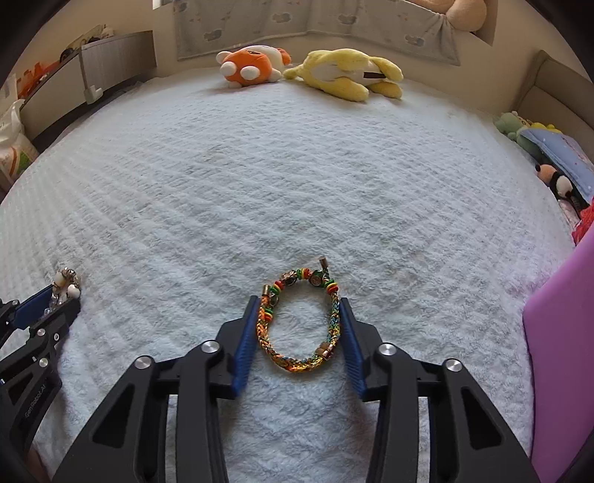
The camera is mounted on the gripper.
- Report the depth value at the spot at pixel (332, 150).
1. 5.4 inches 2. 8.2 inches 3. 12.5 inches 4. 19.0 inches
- 2.
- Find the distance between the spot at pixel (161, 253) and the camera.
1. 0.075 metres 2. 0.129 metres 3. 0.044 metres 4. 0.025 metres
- 2.
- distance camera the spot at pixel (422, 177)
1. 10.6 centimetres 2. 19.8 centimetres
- 2.
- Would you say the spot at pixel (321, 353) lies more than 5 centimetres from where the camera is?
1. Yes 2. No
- 1.
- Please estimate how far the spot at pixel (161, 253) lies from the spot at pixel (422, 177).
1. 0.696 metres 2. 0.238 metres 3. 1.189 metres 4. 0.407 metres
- 2.
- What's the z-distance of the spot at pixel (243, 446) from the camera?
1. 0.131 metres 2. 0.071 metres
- 2.
